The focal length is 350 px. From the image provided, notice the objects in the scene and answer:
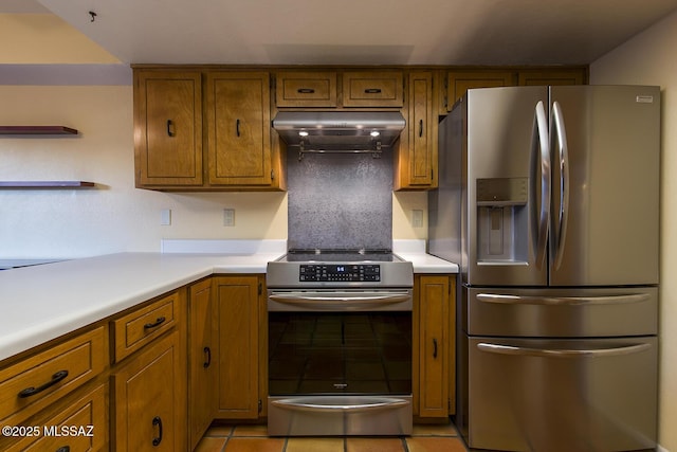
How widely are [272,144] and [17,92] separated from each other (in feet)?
6.45

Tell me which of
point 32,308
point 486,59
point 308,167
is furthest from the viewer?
point 308,167

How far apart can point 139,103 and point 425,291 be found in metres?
2.09

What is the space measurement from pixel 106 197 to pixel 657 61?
3.49m

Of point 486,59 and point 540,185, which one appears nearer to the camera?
point 540,185

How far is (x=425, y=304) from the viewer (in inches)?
75.5

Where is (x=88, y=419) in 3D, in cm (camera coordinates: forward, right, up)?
(100, -71, -55)

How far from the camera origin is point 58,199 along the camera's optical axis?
2.56 meters

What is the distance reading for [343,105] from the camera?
2.19 metres

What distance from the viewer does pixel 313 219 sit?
2590 mm

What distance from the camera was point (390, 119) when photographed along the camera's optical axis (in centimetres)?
203

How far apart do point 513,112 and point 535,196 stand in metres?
0.42

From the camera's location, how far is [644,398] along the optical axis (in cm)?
172

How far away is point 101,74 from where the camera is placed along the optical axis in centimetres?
237

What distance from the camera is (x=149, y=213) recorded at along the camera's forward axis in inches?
103

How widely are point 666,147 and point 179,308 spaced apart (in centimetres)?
242

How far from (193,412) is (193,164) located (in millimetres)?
1413

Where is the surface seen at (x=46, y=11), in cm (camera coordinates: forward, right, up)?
(224, -188, 138)

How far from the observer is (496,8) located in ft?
5.50

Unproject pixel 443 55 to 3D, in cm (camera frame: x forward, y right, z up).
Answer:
(211, 64, 103)

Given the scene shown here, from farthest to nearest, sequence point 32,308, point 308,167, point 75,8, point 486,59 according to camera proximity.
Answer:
point 308,167
point 486,59
point 75,8
point 32,308

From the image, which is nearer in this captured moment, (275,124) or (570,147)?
(570,147)
